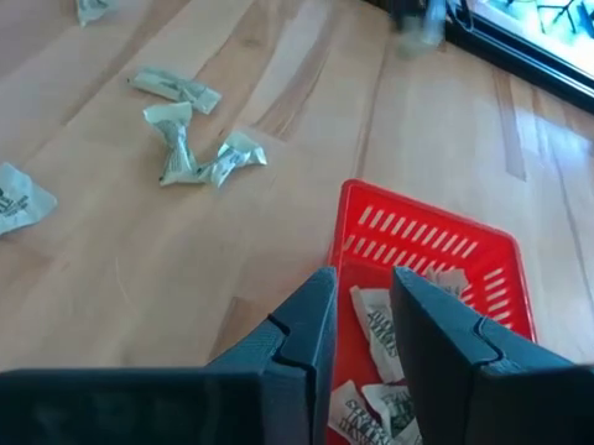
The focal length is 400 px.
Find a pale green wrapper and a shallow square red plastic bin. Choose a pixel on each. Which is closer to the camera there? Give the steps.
Pale green wrapper: pixel (154, 80), depth ~ 27.5 cm
Shallow square red plastic bin: pixel (392, 233), depth ~ 24.0 cm
Comparison: 24.0 < 27.5
Closer: shallow square red plastic bin
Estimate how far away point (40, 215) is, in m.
0.203
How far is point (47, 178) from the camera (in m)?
0.216
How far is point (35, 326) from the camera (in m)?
0.177
